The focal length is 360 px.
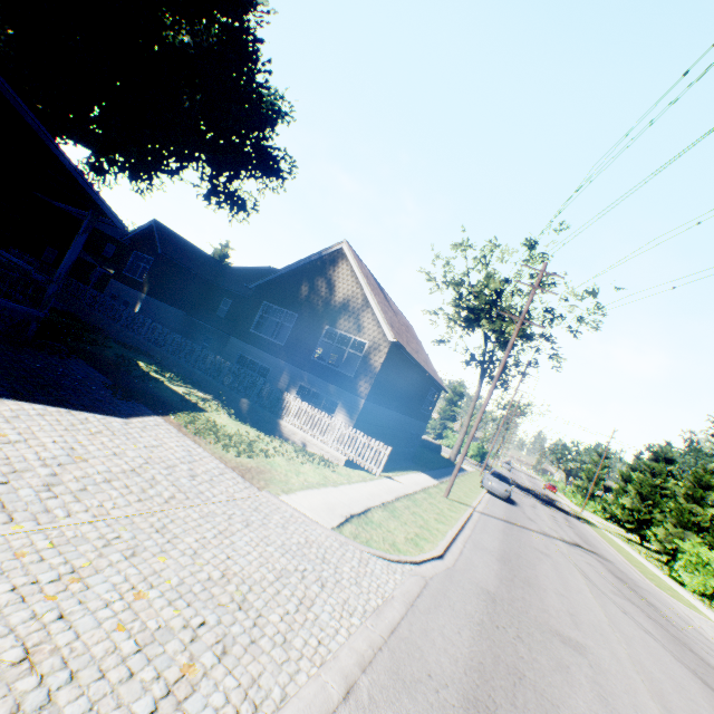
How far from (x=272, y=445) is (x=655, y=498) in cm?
4709

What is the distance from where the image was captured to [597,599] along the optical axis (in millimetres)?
11539

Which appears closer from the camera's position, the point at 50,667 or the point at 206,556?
the point at 50,667

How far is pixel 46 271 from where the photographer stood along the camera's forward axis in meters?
29.2

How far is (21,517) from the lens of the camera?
4168 mm

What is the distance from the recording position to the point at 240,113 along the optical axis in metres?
28.3

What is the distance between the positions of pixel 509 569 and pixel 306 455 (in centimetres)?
717

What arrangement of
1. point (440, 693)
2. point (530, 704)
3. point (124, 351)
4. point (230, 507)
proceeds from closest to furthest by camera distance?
point (440, 693) → point (530, 704) → point (230, 507) → point (124, 351)

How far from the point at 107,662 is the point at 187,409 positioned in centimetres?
917

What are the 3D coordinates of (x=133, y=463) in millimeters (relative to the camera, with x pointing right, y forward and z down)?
(-4122, 6578, 1963)

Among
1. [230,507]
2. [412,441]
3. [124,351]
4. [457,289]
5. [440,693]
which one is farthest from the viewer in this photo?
[457,289]

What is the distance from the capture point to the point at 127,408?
9.21 m

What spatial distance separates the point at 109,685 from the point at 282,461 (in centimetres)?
805

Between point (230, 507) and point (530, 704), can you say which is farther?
point (230, 507)

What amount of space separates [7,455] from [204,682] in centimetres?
443

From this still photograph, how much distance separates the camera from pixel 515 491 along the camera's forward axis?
36.4 metres

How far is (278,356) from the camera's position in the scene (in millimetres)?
20969

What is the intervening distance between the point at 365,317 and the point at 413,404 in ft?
30.3

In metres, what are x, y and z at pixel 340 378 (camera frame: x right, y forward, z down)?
(-0.86, 19.02, 1.16)

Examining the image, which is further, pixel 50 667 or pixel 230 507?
pixel 230 507

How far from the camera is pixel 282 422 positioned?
660 inches

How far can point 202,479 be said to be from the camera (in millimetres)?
7227

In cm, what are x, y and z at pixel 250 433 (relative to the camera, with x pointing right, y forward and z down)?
(-369, 1236, 265)
